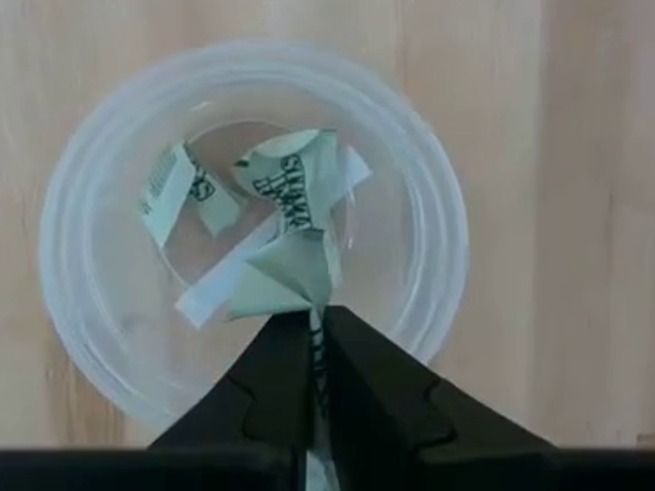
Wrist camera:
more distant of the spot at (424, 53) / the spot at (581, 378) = the spot at (581, 378)
